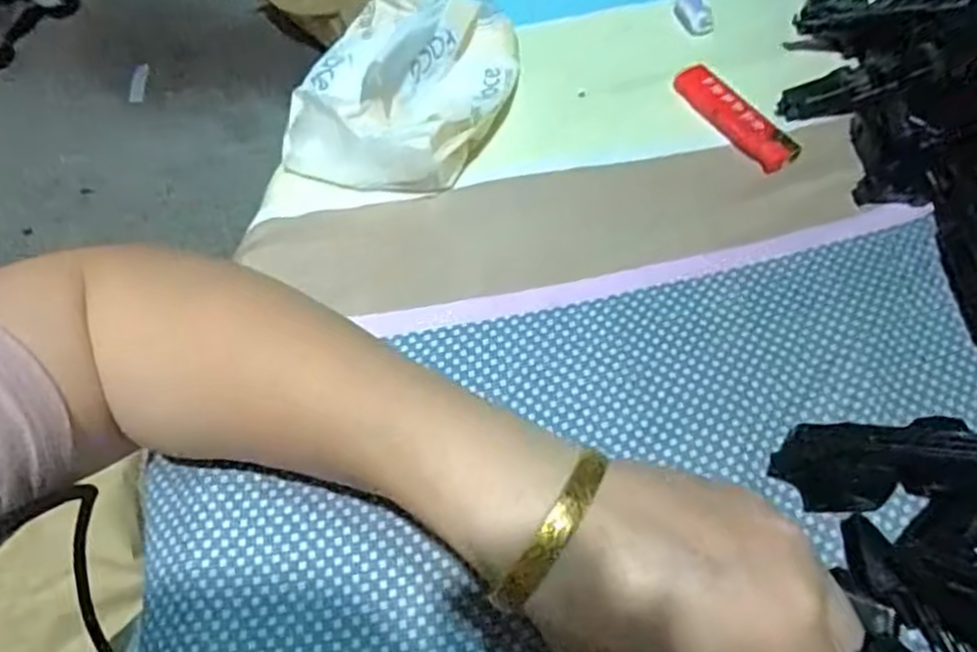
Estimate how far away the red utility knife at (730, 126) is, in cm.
39.5
